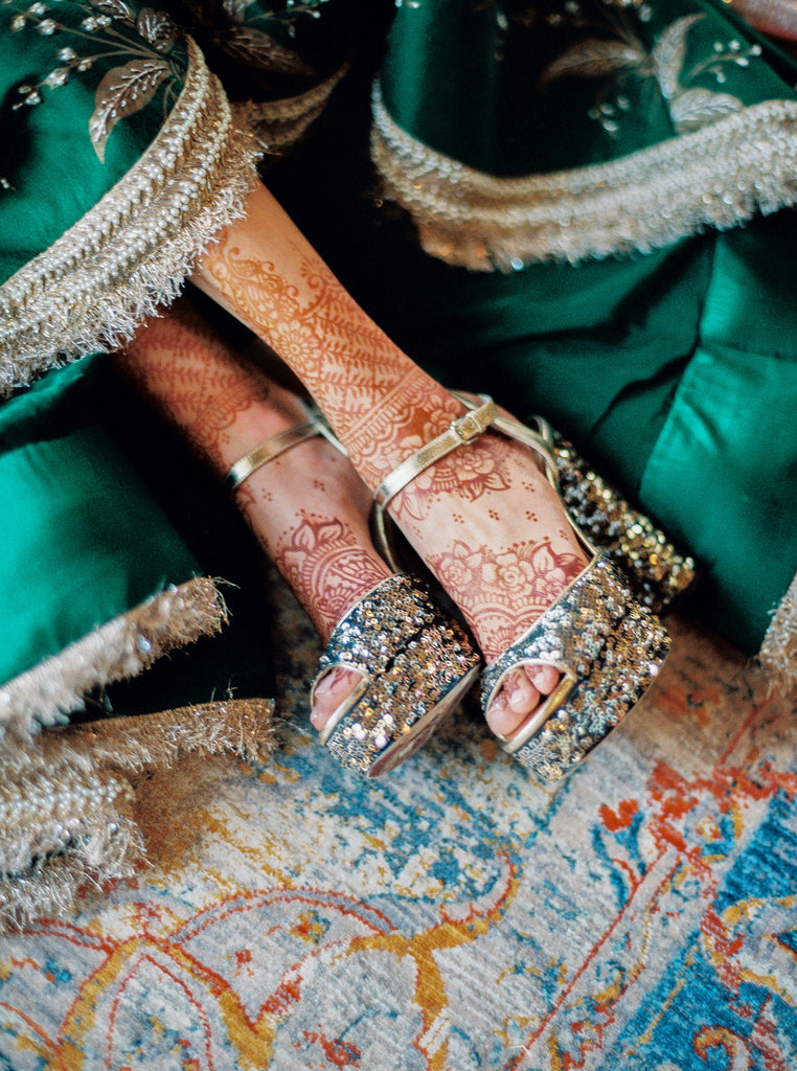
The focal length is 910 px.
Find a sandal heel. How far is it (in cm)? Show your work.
Position in the image: (622, 532)
Edge pixels: (551, 432), (678, 596)
Size in pixels = sqrt((678 - 551)^2 + (596 - 432)^2) = 207 px
Physical size: about 12.8 cm
Distance from the camera = focal length * physical size / size in pixels = 910 * 12.8 / 207 = 56.3 cm
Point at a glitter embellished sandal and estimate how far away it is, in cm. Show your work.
Position in the image: (565, 630)
Edge pixels: (461, 399), (607, 732)
Size in pixels = sqrt((607 - 461)^2 + (732 - 399)^2) = 364 px
Physical size: about 20.5 cm
Distance from the camera = focal length * physical size / size in pixels = 910 * 20.5 / 364 = 51.2 cm
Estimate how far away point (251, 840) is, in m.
0.548
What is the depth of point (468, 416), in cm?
54.3
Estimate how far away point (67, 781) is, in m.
0.494
